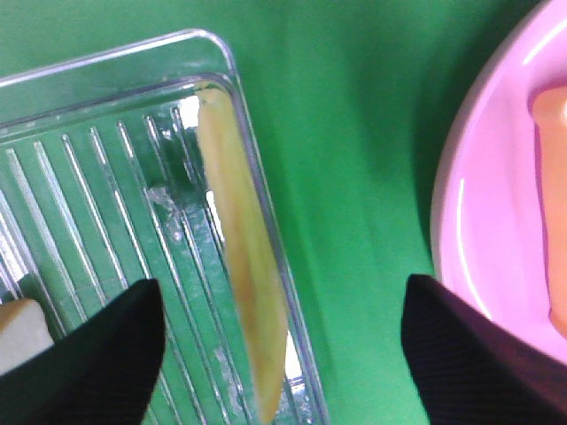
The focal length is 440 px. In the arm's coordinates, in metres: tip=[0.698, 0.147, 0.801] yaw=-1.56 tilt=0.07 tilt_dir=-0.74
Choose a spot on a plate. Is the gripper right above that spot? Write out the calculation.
Plate: at (487, 223)
Going straight down, the gripper lands at: (271, 219)
Offset right in the picture ≈ 0.092 m
Offset up in the picture ≈ -0.001 m
Picture right, in the arm's axes = (cos(yaw), sin(yaw)) = (cos(-1.56), sin(-1.56)) = (0.011, -1.000)
Picture up, in the arm's axes = (-sin(yaw), cos(yaw)) = (1.000, 0.011)
Move = offset right × picture right + offset up × picture up = 0.092 × (0.011, -1.000) + (-0.001) × (1.000, 0.011) = (0.000, -0.092) m
Target = tip + move = (0.698, 0.147) + (0.000, -0.092) = (0.698, 0.055) m
Distance to move = √(0.000² + (-0.092)²) = 0.092 m
Lined up (within 0.02 m)? 0.092 ≥ 0.02, so no
